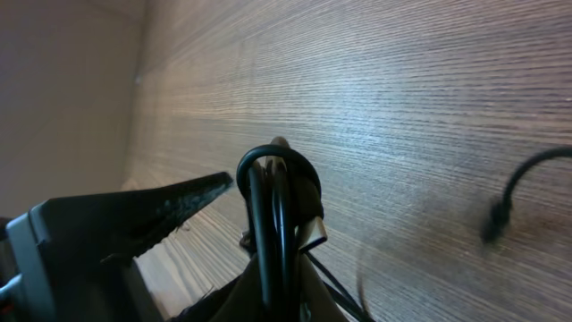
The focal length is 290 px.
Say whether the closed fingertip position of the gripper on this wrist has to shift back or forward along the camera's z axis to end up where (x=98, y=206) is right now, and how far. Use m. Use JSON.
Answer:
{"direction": "forward", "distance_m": 0.024}

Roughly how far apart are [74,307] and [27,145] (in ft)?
2.760

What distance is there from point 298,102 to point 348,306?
6.92 inches

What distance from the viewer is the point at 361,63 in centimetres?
22.2

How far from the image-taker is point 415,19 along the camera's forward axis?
0.626 ft

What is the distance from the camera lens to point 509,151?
0.145 meters

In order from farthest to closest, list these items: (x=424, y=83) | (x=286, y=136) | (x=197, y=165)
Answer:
(x=197, y=165), (x=286, y=136), (x=424, y=83)

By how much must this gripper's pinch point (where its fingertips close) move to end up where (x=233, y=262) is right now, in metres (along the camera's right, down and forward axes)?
(-0.057, 0.084, 0.243)

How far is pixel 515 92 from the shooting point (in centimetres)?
14.5

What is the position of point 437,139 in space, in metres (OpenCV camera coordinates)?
(0.093, -0.013, 0.173)

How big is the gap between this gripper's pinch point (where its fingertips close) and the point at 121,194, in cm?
7.8

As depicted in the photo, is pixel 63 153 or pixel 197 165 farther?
pixel 63 153

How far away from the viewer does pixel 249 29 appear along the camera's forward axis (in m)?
0.358

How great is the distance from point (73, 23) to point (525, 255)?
978 mm

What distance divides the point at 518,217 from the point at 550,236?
0.044 ft

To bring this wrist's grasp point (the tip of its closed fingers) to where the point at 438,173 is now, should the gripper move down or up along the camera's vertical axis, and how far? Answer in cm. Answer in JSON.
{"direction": "up", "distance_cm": 2.7}

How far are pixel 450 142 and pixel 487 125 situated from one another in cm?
2.0

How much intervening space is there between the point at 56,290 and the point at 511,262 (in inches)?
7.77

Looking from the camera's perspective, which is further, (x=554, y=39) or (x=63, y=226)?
(x=554, y=39)

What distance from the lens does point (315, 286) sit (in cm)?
6.8

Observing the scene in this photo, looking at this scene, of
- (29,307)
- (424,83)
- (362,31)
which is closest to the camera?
(29,307)

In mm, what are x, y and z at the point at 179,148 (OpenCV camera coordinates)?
(-183, -20, 510)

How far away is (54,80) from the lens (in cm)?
73.3

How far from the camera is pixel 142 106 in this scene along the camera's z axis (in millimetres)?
748

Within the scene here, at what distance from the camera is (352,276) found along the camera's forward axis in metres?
0.210

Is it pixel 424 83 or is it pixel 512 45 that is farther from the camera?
pixel 424 83

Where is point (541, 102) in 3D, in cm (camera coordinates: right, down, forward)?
(12.4, -2.8, 13.7)
